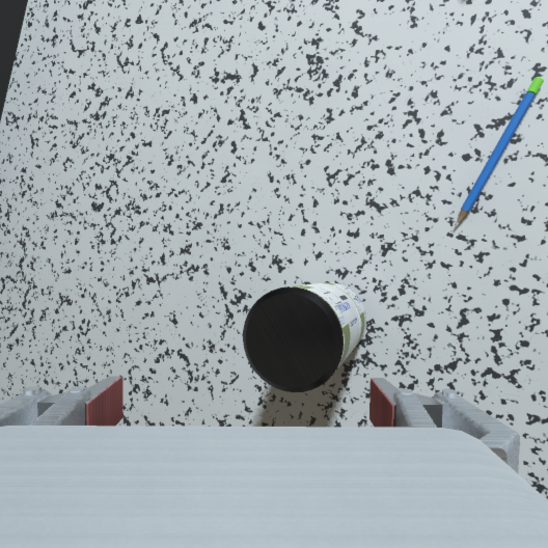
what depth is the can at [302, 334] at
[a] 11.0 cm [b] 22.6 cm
b
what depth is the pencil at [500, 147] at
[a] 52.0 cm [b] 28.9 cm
b
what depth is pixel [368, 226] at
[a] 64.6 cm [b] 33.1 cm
b
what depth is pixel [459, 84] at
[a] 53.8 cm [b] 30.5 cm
b
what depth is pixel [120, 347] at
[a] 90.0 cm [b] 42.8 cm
b
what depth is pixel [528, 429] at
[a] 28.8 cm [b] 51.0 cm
a
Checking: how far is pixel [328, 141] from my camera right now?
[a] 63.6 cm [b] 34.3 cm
b
